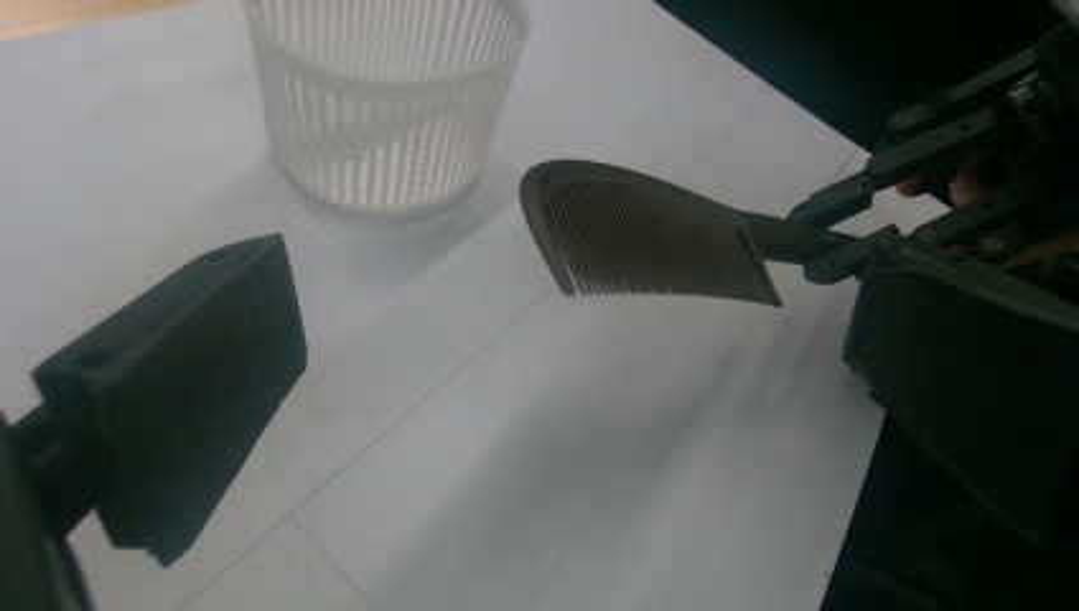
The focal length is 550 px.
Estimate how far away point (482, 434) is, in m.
0.254
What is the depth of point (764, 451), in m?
0.297
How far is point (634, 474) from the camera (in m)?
0.266
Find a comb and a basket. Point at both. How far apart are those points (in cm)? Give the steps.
Comb: pixel (650, 235), depth ≈ 17.2 cm
Basket: pixel (382, 98), depth ≈ 23.2 cm
Gap in the image plane ≈ 12.0 cm
Depth gap = 23.2 − 17.2 = 6.0 cm
Total distance = √(gap in the image plane² + depth gap²) = √(12.0² + 6.0²) = 13.4 cm
